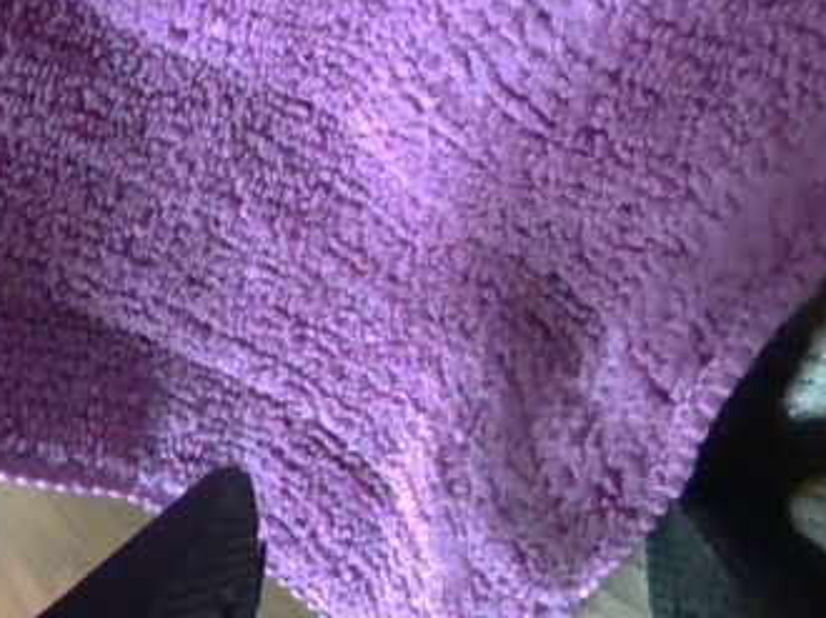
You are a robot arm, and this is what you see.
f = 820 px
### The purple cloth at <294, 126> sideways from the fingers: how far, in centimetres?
2.1 left

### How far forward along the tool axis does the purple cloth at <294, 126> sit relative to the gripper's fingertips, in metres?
0.040

